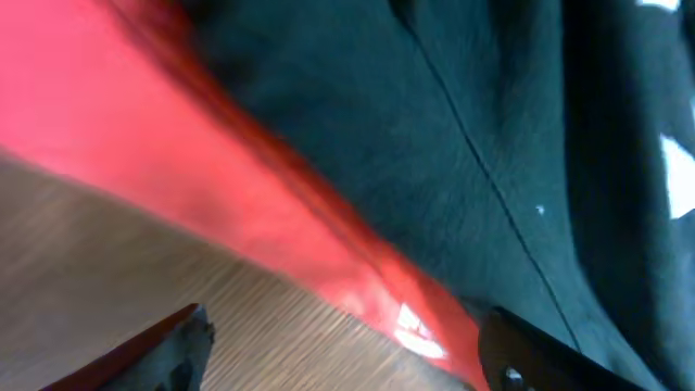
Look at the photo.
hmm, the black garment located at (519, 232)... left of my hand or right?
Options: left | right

right

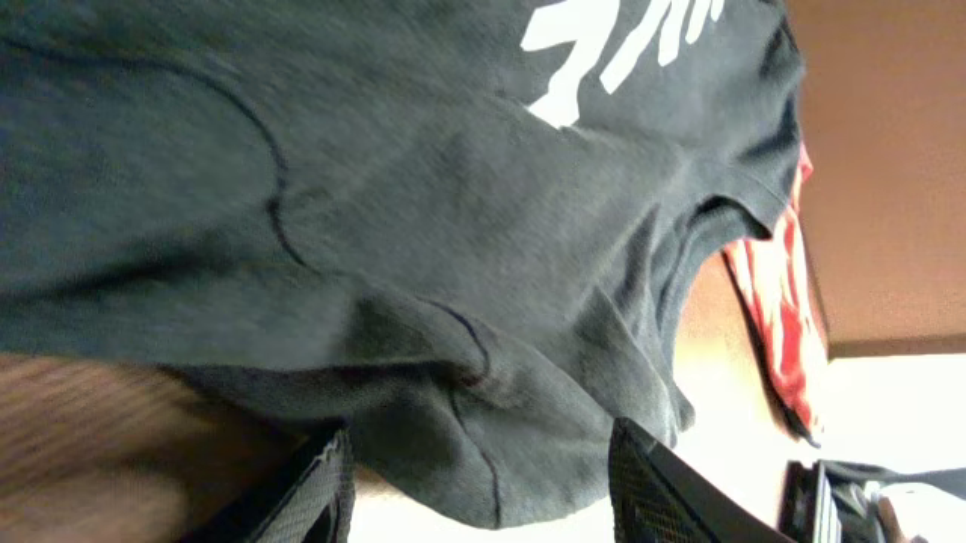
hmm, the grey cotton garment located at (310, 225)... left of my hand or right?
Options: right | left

left

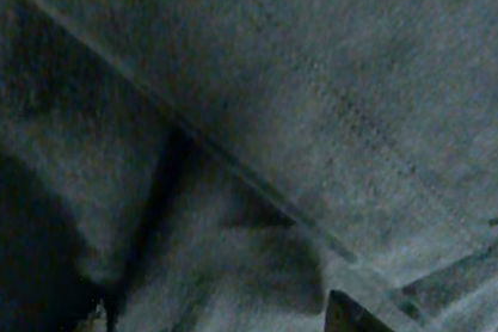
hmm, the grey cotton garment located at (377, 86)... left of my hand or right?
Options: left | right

right

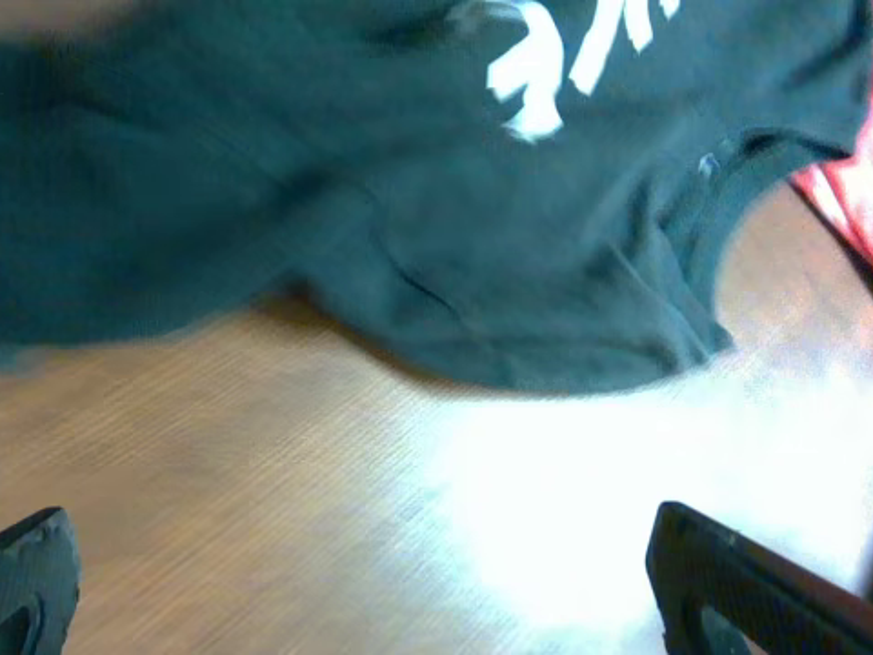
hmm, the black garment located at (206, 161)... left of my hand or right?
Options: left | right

left

